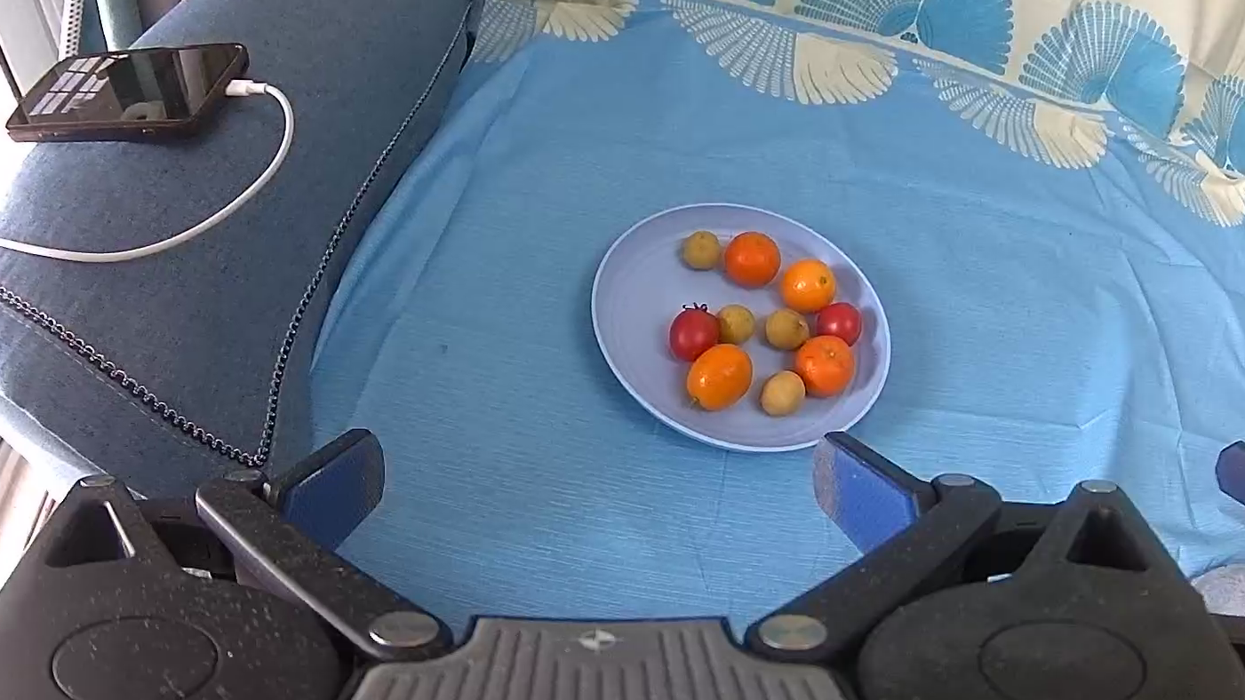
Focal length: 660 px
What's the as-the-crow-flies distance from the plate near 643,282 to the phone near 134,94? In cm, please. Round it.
~34cm

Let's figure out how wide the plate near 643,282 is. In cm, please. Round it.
~20cm

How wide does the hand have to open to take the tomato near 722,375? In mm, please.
~41mm

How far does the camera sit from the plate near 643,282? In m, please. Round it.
~0.44m

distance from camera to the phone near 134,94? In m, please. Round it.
~0.28m

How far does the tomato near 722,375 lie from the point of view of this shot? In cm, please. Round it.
~37cm

